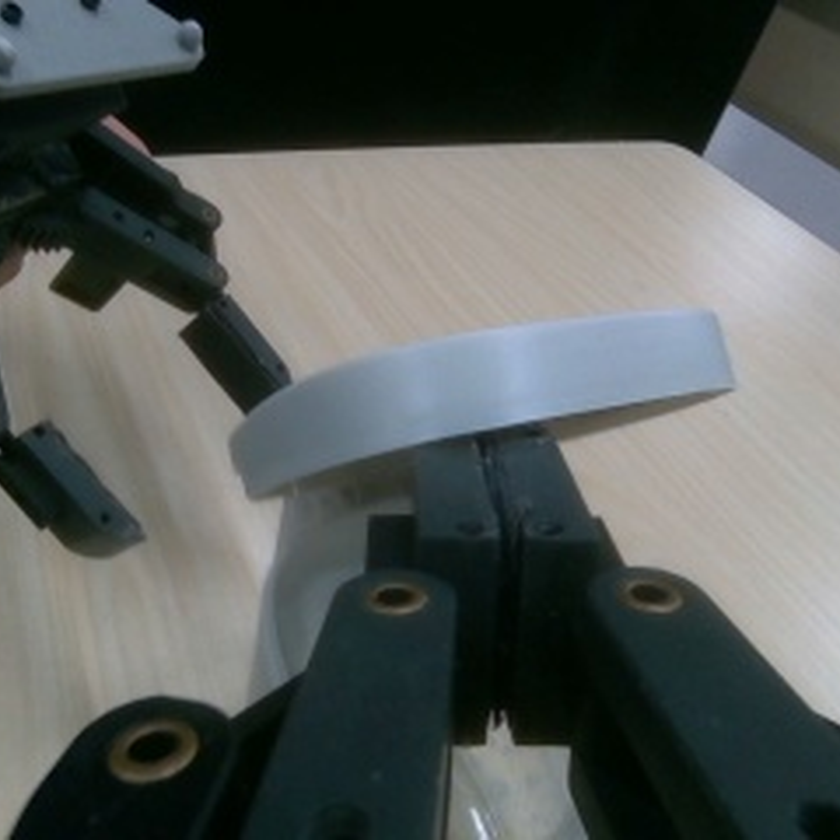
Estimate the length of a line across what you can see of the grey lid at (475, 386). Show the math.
Real span ≈ 1.3 cm
Edge pixels: (464, 335), (485, 431)
Span in the image = √((485 - 464)² + (431 - 335)²) = 98 px
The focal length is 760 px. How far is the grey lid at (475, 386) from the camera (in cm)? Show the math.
Distance from the camera = focal length × real span / span in the image = 760 × 1.3 / 98 = 10.1 cm
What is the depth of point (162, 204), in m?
0.237
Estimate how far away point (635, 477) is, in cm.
33.5
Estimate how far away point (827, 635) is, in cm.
29.0
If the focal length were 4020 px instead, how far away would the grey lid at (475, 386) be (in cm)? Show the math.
Distance from the camera = focal length × real span / span in the image = 4020 × 1.3 / 98 = 53.3 cm
